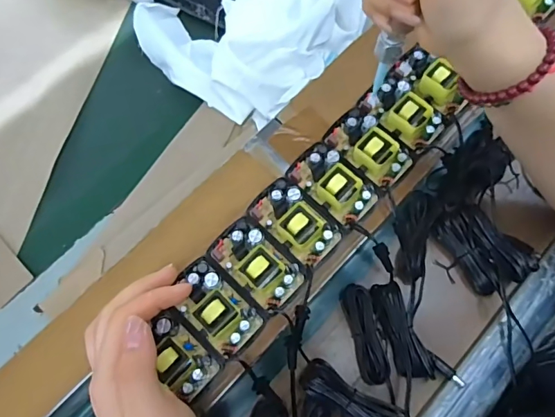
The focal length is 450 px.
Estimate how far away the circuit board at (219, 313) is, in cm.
30.8
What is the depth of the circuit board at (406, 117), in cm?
35.6
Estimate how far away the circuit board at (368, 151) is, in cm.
34.7
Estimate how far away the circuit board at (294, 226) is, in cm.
32.8
